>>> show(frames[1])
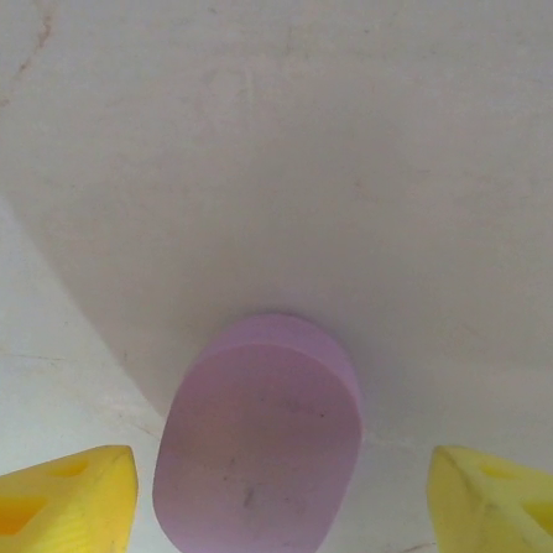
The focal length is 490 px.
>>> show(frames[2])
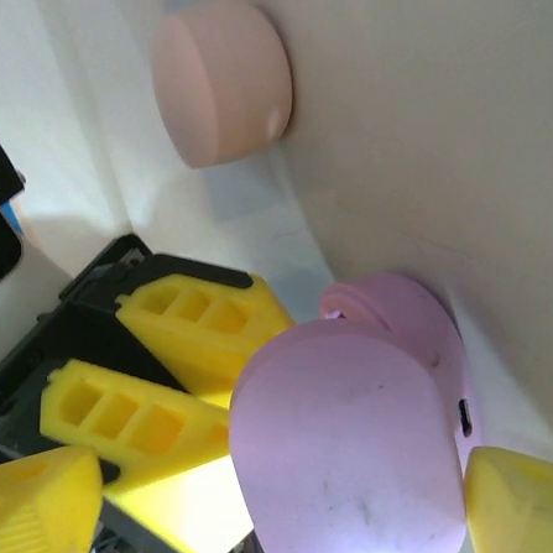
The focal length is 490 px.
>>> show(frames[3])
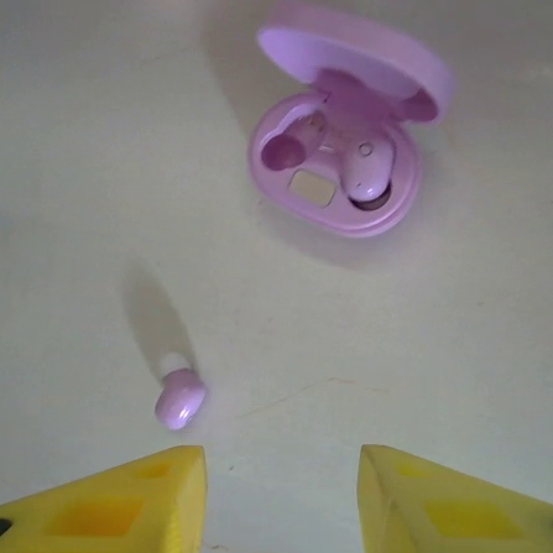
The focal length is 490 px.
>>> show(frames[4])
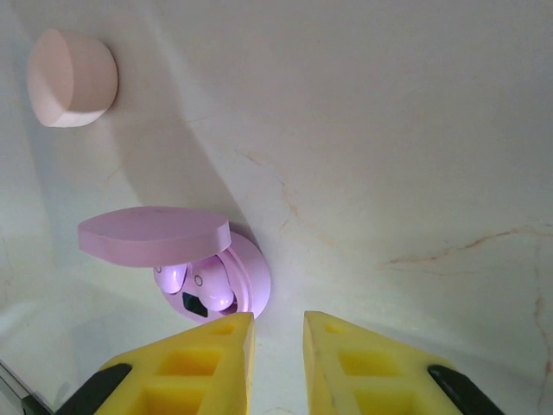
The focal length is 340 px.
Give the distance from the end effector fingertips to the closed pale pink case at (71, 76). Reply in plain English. Measured at the fingertips, my distance to the closed pale pink case at (71, 76) is 14.6 centimeters.
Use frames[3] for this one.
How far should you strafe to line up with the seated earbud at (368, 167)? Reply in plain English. For the fingers to line up with the seated earbud at (368, 167), the hand should shift 2.6 centimeters right.
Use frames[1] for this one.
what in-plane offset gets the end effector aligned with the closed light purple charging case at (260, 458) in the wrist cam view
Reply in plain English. In its own frame, the gripper should go toward the closed light purple charging case at (260, 458) by 0.4 centimeters left and 0.1 centimeters up.
